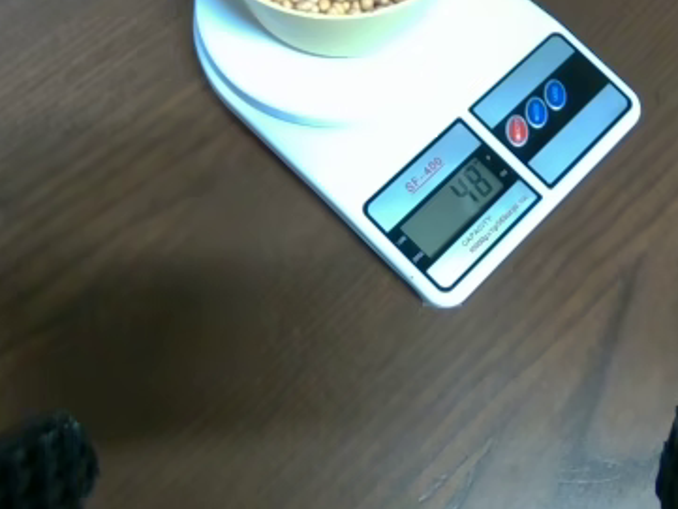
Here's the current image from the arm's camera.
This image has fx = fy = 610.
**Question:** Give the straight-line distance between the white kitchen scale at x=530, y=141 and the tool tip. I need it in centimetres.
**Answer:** 22.6 cm

